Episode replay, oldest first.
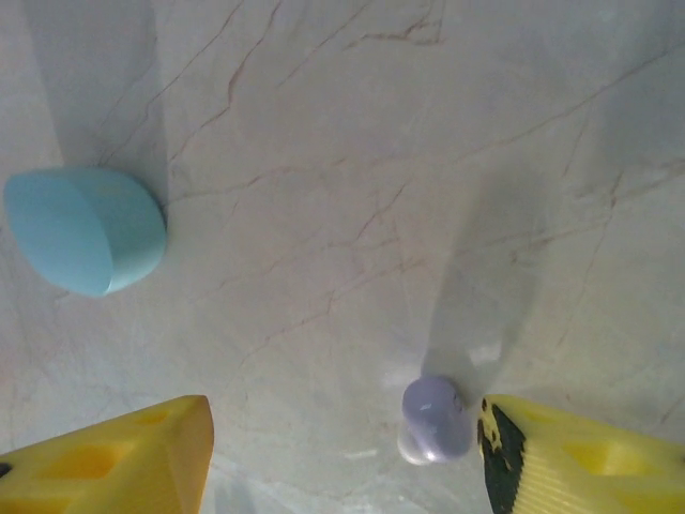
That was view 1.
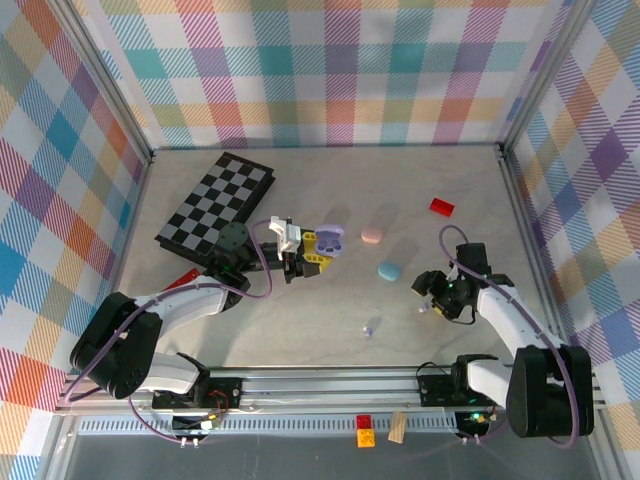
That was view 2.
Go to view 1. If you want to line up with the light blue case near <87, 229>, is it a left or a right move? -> left
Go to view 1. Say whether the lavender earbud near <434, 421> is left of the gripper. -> no
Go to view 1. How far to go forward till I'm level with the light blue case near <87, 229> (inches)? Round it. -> 2 inches
